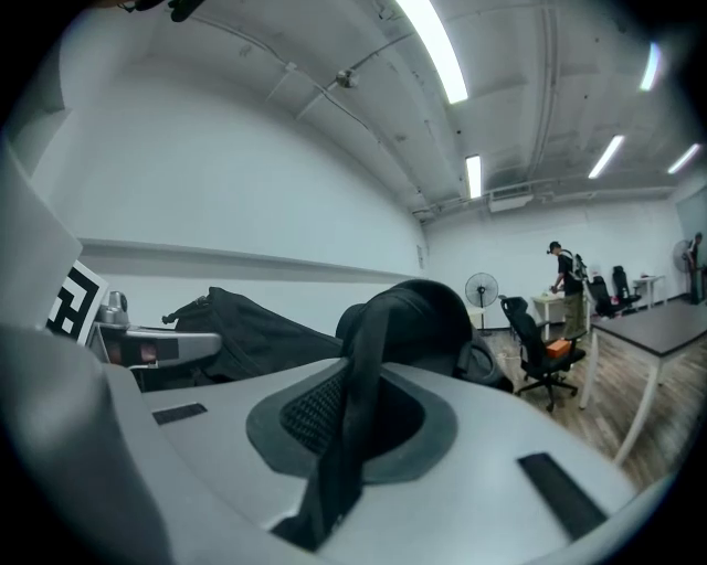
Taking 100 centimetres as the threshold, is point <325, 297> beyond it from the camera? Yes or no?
Yes
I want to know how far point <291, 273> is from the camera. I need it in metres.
Estimated at 1.320 metres.
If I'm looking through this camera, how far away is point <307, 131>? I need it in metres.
Around 1.416 metres.
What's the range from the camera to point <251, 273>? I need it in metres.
The depth is 1.066 metres.
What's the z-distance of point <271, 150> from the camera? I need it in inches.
Depth: 43.3 inches.
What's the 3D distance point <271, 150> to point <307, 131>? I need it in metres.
They're about 0.640 metres apart.
